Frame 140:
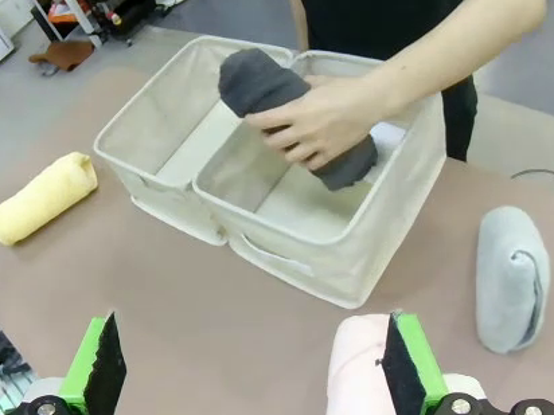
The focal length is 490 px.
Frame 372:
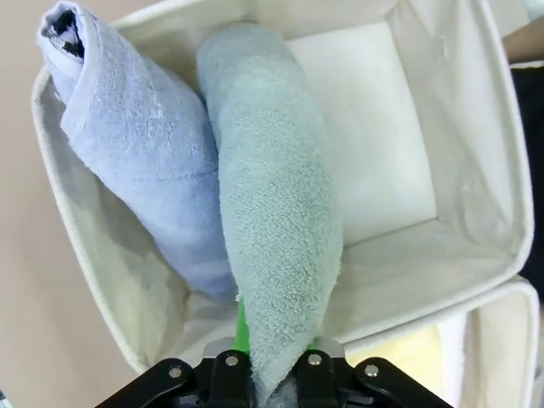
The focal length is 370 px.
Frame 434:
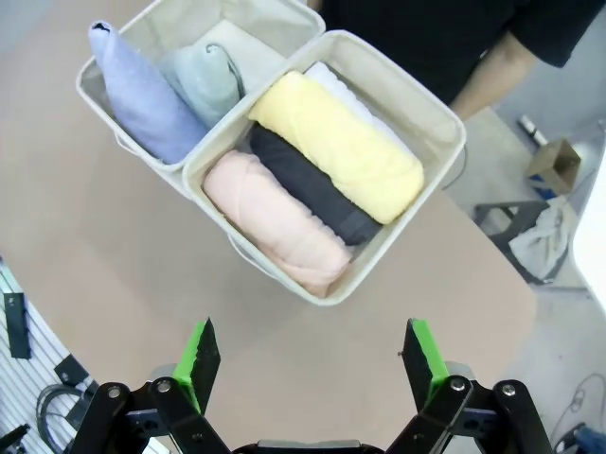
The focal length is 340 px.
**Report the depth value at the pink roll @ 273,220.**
Roughly 40.8 centimeters.

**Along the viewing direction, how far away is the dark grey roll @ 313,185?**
Roughly 42.3 centimeters.

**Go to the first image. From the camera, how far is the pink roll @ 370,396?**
Roughly 45.3 centimeters.

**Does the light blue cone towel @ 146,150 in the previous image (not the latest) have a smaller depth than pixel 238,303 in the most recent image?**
Yes.

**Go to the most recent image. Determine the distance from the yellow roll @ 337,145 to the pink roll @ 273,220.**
Roughly 11.6 centimeters.

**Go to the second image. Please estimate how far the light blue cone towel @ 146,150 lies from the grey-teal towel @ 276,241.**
Roughly 9.9 centimeters.

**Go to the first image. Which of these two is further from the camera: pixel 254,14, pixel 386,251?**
Pixel 254,14.

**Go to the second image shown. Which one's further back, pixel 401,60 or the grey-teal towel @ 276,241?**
Pixel 401,60.

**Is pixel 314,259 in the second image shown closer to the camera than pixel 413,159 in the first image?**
Yes.

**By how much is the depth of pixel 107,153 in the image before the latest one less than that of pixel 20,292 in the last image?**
39.2 centimeters.

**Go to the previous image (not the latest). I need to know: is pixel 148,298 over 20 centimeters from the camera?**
Yes.

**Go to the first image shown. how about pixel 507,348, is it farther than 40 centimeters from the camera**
Yes.

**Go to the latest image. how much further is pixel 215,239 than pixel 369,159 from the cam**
Roughly 11.0 centimeters.

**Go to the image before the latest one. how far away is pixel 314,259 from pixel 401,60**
Roughly 25.9 centimeters.

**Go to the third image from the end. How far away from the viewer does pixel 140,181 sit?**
Roughly 67.4 centimeters.

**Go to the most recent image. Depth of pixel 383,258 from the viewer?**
Roughly 49.4 centimeters.

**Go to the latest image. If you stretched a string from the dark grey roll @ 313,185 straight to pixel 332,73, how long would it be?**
Roughly 16.8 centimeters.

